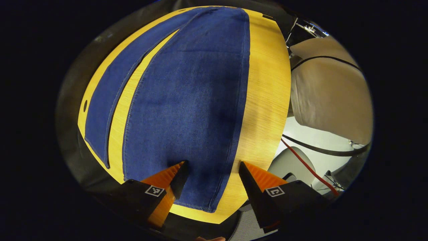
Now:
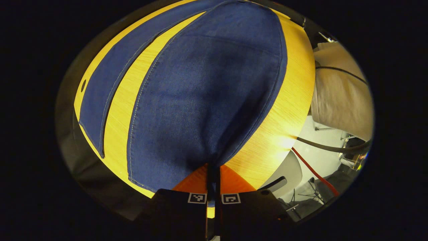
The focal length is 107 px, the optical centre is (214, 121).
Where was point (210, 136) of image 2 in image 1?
[192, 133]
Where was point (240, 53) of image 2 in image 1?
[209, 59]
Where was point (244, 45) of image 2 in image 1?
[213, 51]
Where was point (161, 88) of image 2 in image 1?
[149, 99]
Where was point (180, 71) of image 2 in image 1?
[162, 83]
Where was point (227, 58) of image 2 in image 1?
[198, 66]
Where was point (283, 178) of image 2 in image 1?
[291, 174]
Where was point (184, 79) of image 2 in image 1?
[166, 89]
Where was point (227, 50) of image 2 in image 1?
[198, 59]
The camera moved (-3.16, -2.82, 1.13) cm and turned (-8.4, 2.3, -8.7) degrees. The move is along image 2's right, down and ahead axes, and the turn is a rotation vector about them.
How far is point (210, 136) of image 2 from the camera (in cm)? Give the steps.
Match in image 1: (192, 133)
Lens distortion: small
Without the rotation = (192, 133) rotated by (8.4, -2.3, 8.7) degrees = (187, 114)
Parallax in x = 187 − 210 = -23 px
Pixels from centre = 187 − 214 = -27 px
Depth = (focal length × move right − pixels from centre × move ahead) / parallax = (107 × (-3.16) − (-27) × 1.13) / (-23) = (-338.12 − (-30.51)) / (-23) = -307.61 / (-23) = 13.4 cm
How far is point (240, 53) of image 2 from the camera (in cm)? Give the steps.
Match in image 1: (209, 59)
Lens distortion: too large to triangulate
Depth ≈ 12.1 cm
